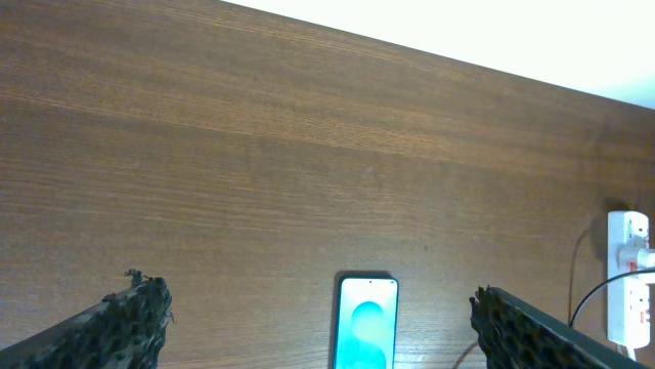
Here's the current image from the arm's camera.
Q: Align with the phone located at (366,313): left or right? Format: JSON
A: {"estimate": "right"}
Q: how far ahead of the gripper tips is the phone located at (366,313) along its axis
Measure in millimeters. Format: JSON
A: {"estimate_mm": 215}
